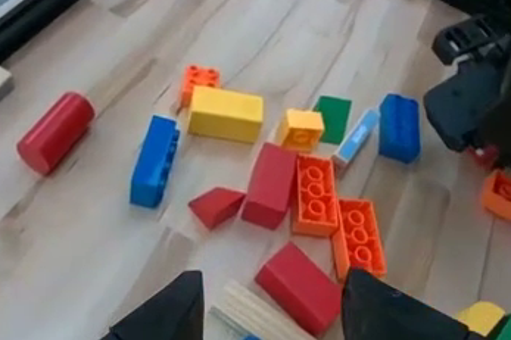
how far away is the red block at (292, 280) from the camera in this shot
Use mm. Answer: 334 mm
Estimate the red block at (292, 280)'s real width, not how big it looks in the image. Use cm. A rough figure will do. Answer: 4 cm
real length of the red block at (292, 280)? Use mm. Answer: 59 mm
